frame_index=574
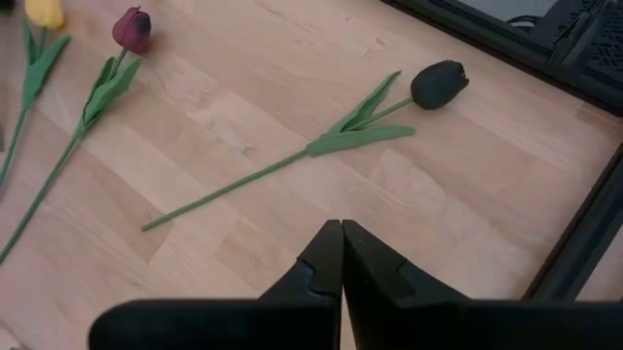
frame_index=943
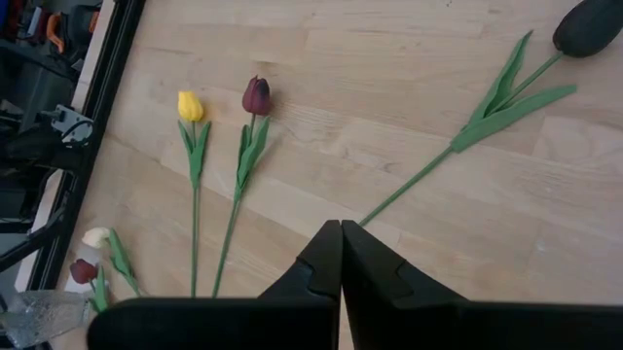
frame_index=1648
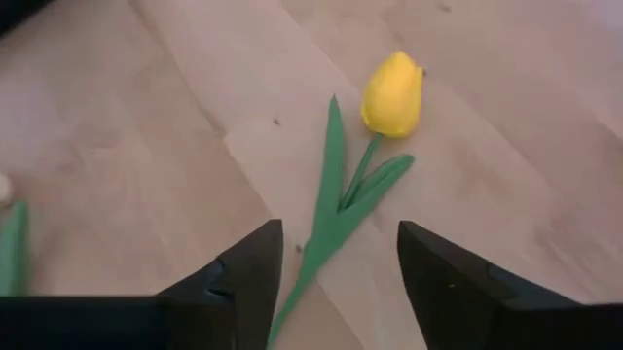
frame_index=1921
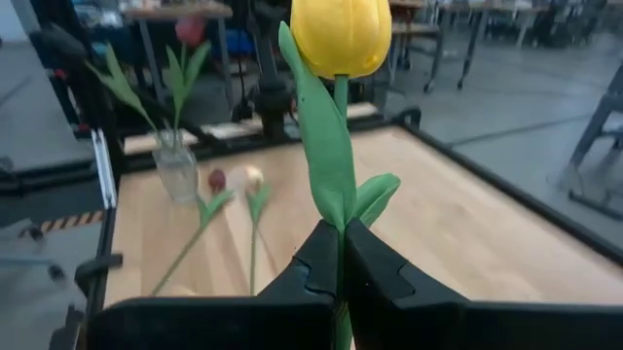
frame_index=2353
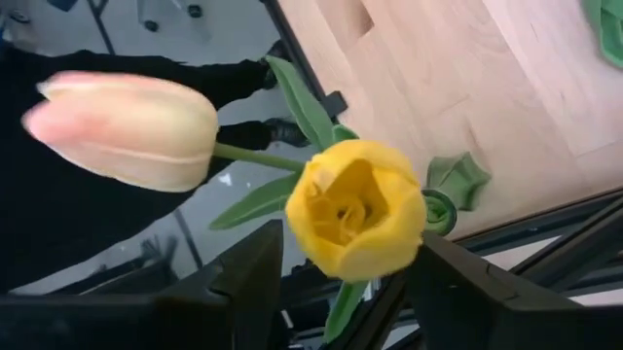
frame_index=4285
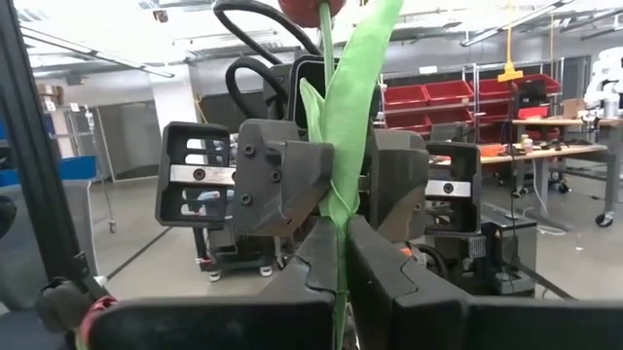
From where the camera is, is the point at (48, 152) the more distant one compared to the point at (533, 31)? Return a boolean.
false
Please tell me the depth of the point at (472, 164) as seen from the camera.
19.0 centimeters
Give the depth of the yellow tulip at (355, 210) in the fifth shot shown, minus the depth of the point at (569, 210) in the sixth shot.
-324.4 centimeters
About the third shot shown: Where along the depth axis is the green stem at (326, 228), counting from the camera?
18.2 centimeters
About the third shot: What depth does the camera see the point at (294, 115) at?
21.1 centimeters
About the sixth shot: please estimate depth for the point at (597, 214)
313.6 centimeters
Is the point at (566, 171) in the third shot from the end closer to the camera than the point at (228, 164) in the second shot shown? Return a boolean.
false
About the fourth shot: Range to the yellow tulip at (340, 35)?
9.9 centimeters
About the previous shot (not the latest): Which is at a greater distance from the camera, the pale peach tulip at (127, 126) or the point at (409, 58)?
the point at (409, 58)
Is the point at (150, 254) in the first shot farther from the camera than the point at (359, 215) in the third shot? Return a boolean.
true
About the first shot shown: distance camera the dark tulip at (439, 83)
26.5 centimeters
